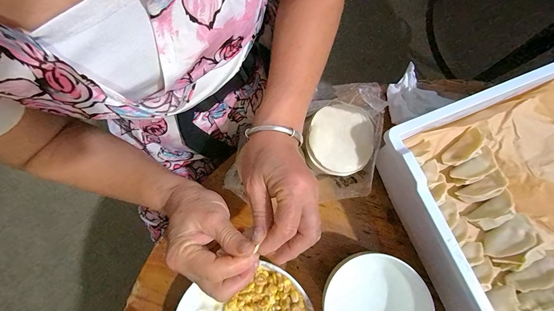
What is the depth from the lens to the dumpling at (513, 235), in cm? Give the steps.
Edge pixels: (484, 254), (532, 226)
Actual span across the line of sight ≈ 7.0 cm
Span in pixels = √((532 − 484)² + (254 − 226)²) = 56 px
Focal length ≈ 250 px
Distance = focal length × actual span / span in pixels = 250 × 7.0 / 56 = 31.2 cm
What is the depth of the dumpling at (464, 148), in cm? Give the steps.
Edge pixels: (479, 130), (446, 165)
Actual span across the line of sight ≈ 6.5 cm
Span in pixels = √((479 − 446)² + (165 − 130)²) = 48 px
Distance = focal length × actual span / span in pixels = 250 × 6.5 / 48 = 33.9 cm
